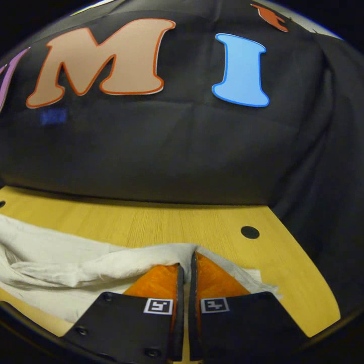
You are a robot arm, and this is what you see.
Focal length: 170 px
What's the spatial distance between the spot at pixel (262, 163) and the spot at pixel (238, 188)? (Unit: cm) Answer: approx. 11.3 cm
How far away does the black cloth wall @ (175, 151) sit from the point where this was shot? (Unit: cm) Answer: approx. 39.3 cm
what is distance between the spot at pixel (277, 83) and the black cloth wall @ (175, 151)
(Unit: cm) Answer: approx. 40.0 cm
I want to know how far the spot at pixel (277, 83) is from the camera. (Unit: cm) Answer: approx. 34.1 cm
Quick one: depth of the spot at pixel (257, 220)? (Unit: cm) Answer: approx. 44.0 cm
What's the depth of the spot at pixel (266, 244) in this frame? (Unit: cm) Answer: approx. 34.5 cm
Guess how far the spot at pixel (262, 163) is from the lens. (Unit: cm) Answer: approx. 44.4 cm
